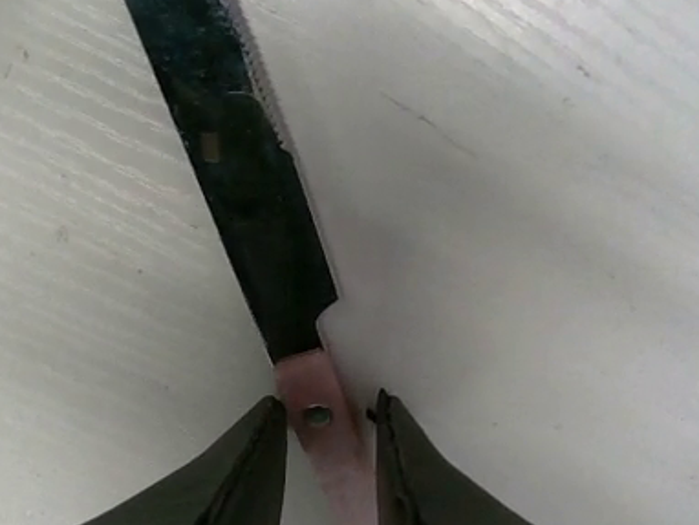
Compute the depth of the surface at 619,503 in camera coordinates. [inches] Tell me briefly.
From the viewpoint of this photo, the surface at 619,503 is 6.1 in away.

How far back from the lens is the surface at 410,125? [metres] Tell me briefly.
The surface at 410,125 is at a depth of 0.128 m.

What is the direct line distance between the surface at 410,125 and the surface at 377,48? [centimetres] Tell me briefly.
The surface at 410,125 and the surface at 377,48 are 1.4 cm apart.

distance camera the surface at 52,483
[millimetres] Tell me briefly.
The distance from the camera to the surface at 52,483 is 153 mm.

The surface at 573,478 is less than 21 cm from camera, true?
yes

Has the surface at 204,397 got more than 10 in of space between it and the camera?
no

